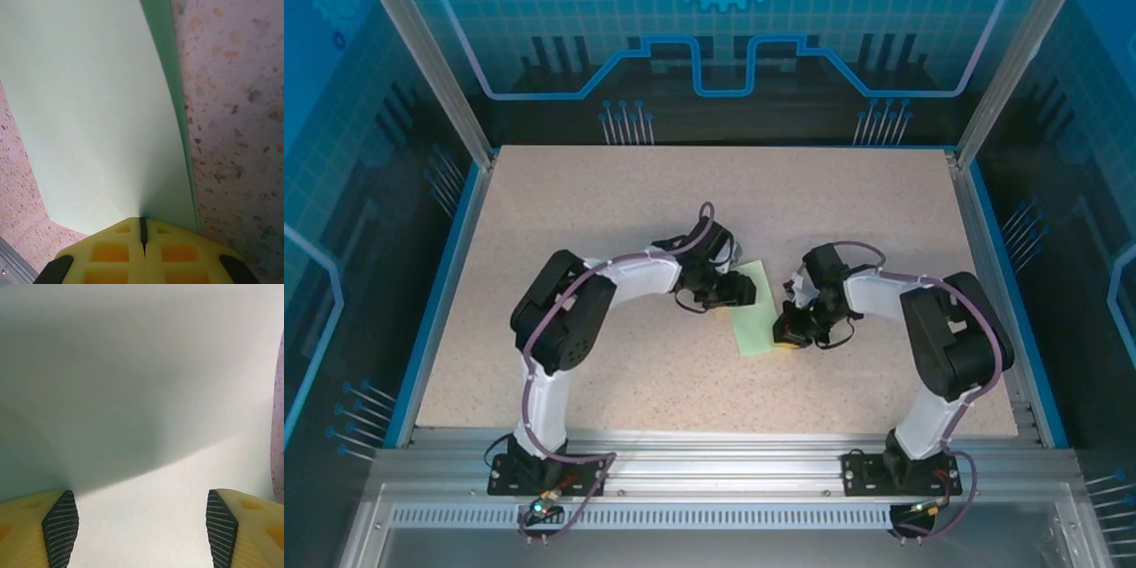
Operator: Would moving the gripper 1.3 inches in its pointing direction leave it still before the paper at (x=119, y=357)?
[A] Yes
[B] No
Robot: B
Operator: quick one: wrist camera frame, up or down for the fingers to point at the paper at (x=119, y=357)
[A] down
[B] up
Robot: B
